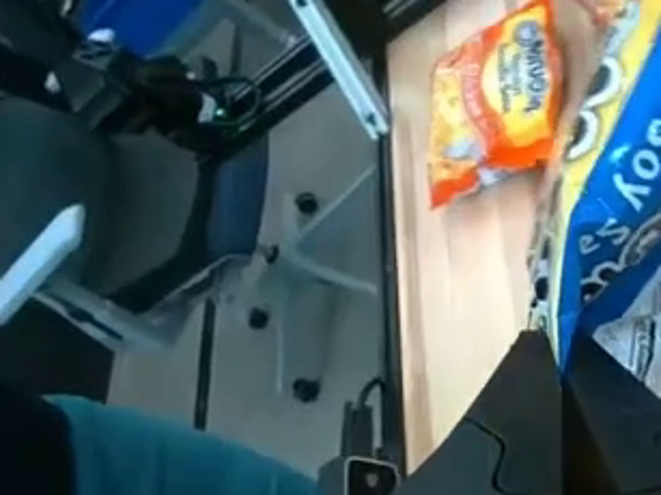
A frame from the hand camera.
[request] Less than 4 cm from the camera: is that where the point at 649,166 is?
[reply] No
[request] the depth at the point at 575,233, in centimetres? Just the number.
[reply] 9.6
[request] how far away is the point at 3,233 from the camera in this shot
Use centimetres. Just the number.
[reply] 159.9
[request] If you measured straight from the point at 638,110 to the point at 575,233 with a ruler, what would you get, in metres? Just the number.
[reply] 0.020
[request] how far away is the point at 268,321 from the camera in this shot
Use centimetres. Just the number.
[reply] 222.5
